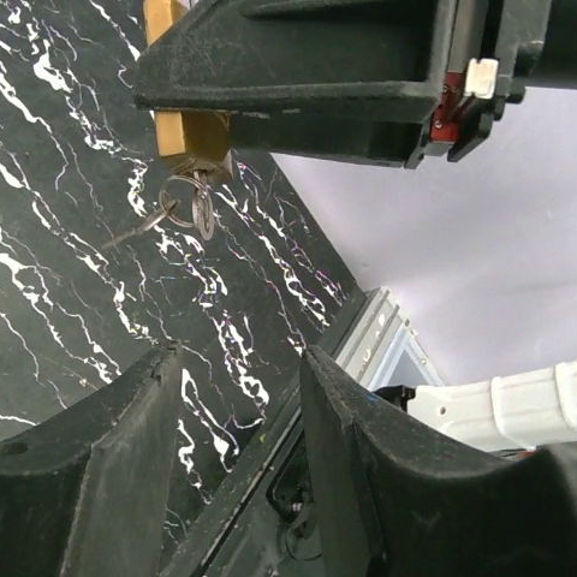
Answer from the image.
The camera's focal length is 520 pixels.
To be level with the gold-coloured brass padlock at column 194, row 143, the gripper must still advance 47 millimeters.
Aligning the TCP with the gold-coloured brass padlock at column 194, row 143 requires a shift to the left.
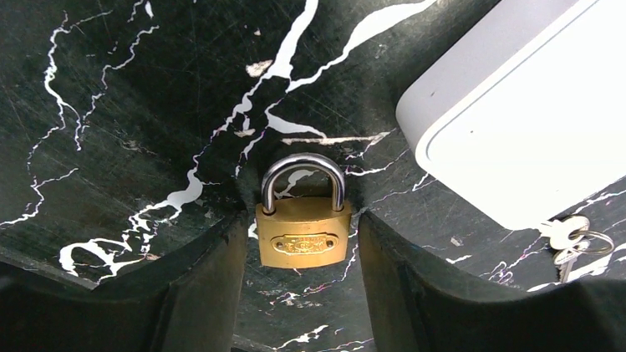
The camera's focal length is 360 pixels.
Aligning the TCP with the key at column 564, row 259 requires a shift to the right.
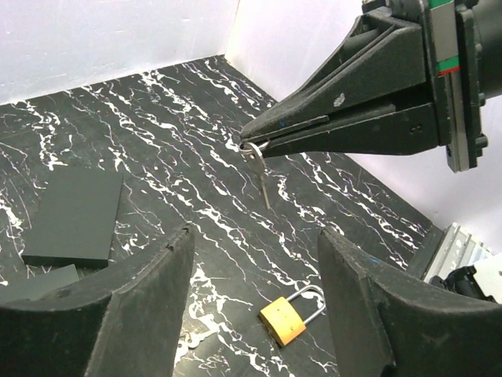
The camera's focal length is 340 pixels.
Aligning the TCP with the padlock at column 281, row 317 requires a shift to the right.
